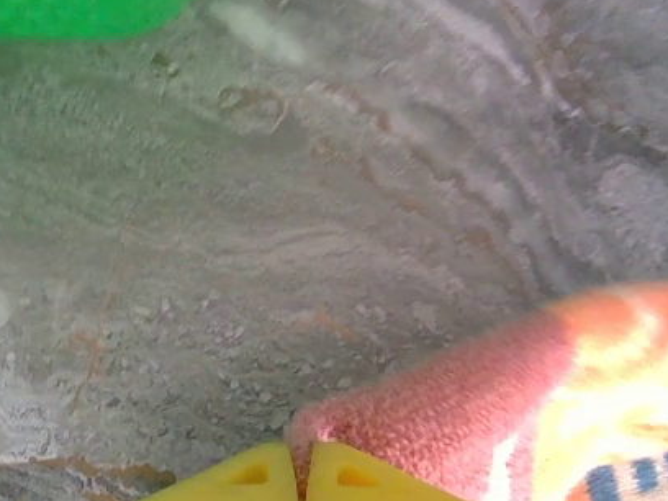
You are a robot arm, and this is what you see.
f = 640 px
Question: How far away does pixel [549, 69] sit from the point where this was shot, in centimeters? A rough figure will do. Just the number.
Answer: 24

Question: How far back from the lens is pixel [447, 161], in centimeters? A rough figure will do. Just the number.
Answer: 22

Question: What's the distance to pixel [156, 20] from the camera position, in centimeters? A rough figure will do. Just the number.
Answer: 18

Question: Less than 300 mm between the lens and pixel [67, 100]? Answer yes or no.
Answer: Yes.

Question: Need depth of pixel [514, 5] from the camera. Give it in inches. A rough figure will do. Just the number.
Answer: 10

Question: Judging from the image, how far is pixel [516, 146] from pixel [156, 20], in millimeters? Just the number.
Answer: 130

